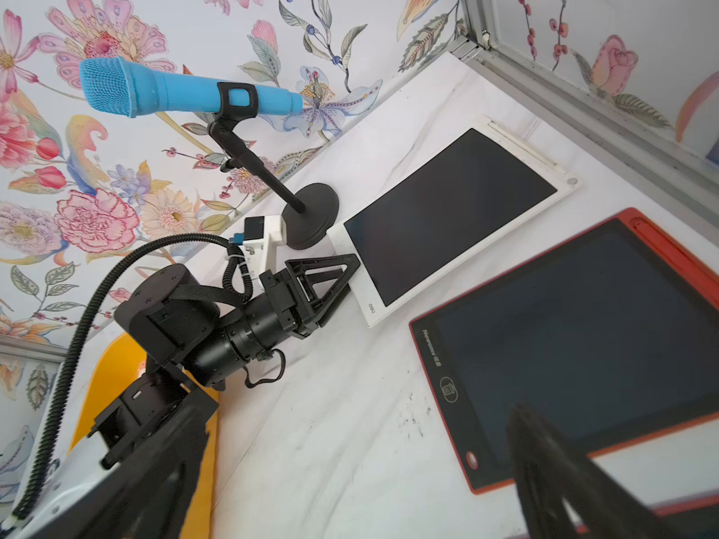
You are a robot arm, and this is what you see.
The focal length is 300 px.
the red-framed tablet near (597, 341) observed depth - 24.6 cm
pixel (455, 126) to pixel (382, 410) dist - 35.3 cm
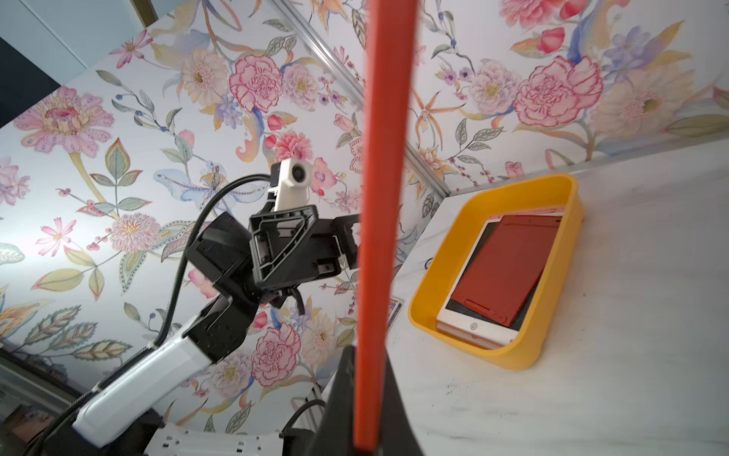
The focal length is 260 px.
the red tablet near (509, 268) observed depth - 49.4 cm
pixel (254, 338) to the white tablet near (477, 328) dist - 57.9 cm
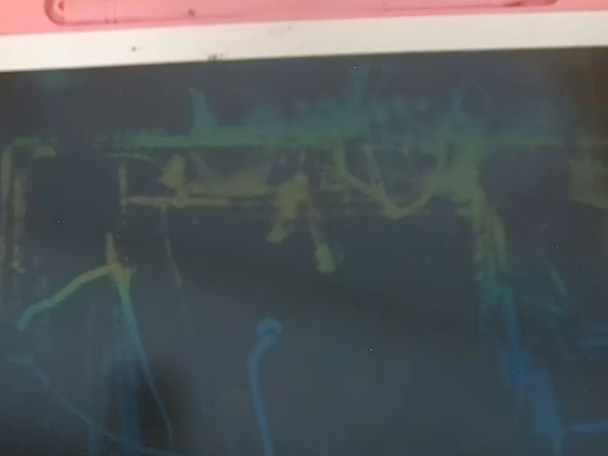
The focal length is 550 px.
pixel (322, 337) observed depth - 12.7 cm
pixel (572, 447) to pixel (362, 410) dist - 4.4 cm
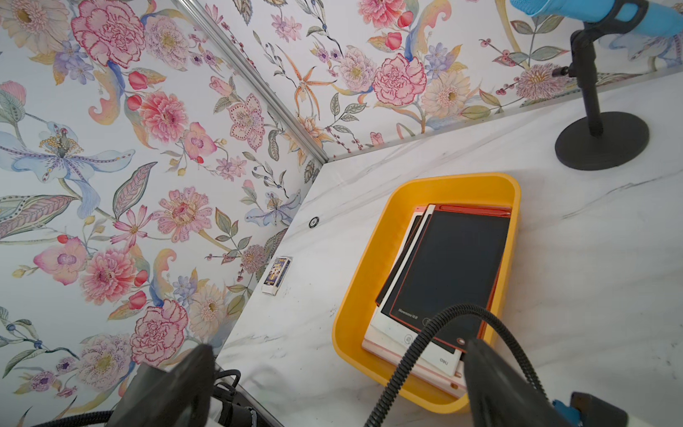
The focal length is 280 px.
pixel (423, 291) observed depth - 46.9 cm
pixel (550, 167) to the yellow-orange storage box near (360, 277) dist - 38.3 cm
